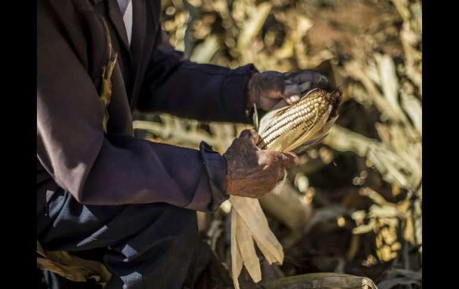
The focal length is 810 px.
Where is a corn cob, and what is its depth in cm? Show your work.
Pixel: (299, 120)
Opposite edges: (257, 145), (340, 97)
Apparent span = √((340 - 257)² + (145 - 97)²) = 96 px
Actual span ≈ 17.4 cm
Distance from the camera = focal length × actual span / apparent span = 810 × 17.4 / 96 = 146.8 cm
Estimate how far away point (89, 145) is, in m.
1.282
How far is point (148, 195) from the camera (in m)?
1.333
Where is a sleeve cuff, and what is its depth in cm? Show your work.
Pixel: (214, 174)
Opposite edges: (208, 144), (219, 206)
Apparent span = √((219 - 208)² + (206 - 144)²) = 63 px
Actual span ≈ 10.6 cm
Distance from the camera = focal length × actual span / apparent span = 810 × 10.6 / 63 = 136.3 cm
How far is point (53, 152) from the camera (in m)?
1.268
